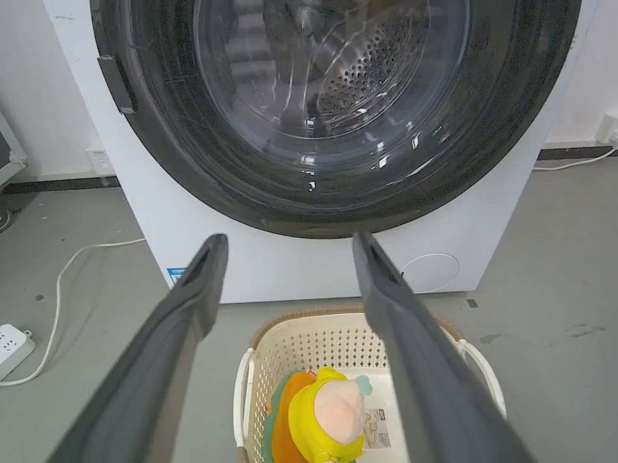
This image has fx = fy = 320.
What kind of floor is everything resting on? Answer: A plain grey floor
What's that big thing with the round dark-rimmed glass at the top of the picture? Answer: It's a white front-loading washing machine.
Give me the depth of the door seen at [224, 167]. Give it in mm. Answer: 405 mm
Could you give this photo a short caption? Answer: Robot gripper above a laundry basket of toys
